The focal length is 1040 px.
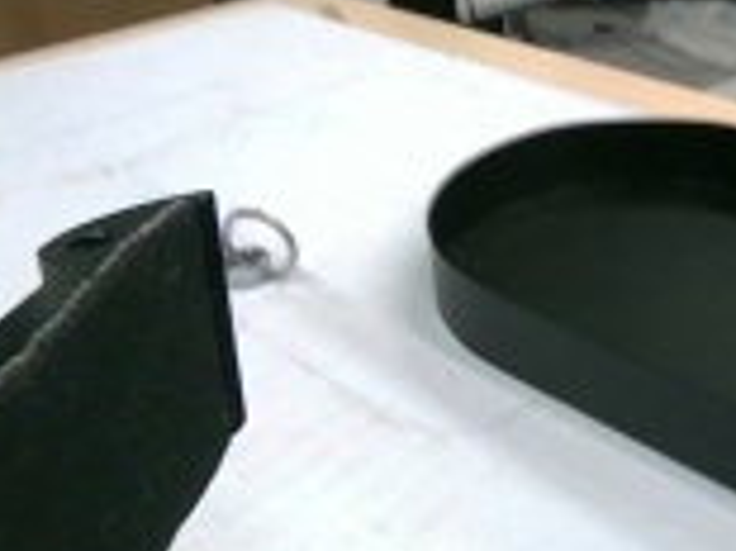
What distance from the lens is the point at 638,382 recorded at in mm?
284

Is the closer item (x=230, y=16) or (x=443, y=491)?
(x=443, y=491)

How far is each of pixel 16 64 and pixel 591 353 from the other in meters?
0.516

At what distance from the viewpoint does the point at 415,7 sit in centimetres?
161.4

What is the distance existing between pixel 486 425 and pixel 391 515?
4.3 cm

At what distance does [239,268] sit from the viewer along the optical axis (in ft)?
1.379

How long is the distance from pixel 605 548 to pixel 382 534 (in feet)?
0.193

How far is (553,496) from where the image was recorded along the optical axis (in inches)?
11.18

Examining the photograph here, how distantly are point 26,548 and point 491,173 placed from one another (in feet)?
1.172

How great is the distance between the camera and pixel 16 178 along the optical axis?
0.524 metres

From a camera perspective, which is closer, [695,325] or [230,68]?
[695,325]

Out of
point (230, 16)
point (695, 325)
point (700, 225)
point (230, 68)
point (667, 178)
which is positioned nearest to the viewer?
point (695, 325)

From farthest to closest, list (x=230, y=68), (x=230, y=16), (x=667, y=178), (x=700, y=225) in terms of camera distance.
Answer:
(x=230, y=16), (x=230, y=68), (x=667, y=178), (x=700, y=225)

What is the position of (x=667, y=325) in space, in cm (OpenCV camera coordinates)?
(10.1, 1.8, 34.2)

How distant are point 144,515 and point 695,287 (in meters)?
0.307

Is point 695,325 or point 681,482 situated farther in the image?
point 695,325

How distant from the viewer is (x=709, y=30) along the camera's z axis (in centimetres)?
264.1

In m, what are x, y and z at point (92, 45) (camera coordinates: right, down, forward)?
(-0.179, -0.156, 0.743)

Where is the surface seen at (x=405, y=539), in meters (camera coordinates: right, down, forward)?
(0.011, 0.068, 0.280)

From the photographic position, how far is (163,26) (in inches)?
30.48

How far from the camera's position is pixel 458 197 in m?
0.403

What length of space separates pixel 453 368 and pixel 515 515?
0.072 metres

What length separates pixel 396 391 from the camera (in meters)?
0.336
